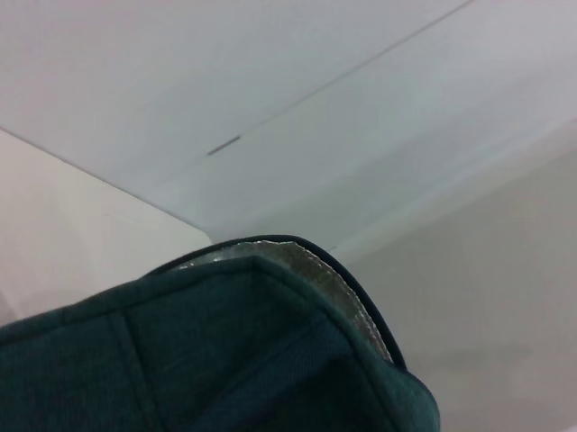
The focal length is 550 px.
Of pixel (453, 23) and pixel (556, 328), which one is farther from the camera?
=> pixel (556, 328)
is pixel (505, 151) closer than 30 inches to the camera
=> no
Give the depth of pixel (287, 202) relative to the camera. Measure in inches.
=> 34.5 inches
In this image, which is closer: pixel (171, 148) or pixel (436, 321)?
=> pixel (171, 148)
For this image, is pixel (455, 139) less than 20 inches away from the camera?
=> no
